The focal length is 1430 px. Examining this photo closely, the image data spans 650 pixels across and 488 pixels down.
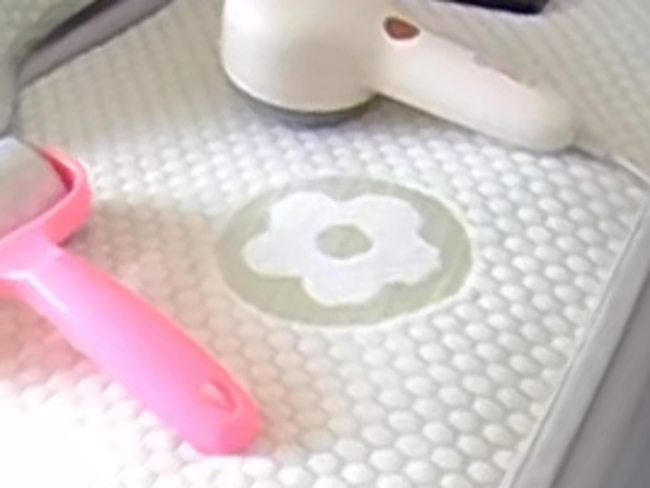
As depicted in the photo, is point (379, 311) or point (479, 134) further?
point (479, 134)

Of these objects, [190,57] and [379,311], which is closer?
[379,311]

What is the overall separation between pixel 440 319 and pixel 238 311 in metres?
0.080

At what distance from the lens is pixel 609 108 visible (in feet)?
2.211

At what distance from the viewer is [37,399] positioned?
0.537 meters

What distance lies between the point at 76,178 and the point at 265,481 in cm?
18.2

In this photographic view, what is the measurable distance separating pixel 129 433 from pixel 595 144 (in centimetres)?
25.7

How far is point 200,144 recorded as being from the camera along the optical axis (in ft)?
2.212

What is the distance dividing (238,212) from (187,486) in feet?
0.531

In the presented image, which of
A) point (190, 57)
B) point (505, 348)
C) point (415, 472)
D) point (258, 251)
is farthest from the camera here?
point (190, 57)

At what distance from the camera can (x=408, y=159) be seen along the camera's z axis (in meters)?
0.646

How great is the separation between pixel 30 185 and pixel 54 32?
0.620ft

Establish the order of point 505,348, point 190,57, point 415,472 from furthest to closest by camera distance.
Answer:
point 190,57
point 505,348
point 415,472

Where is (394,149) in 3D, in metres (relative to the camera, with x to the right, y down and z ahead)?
(0.032, -0.043, 0.651)

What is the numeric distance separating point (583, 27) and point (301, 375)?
0.955 feet

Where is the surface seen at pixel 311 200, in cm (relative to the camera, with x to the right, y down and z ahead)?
(-0.6, -1.9, 62.2)

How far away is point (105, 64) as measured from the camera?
0.759m

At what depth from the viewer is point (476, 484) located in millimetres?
492

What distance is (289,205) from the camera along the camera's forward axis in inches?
24.46

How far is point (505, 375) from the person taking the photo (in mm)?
532

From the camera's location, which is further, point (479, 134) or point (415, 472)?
point (479, 134)

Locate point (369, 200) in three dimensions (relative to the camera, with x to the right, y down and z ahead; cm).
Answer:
(1.9, -1.9, 61.6)

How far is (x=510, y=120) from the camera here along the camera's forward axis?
25.23 inches
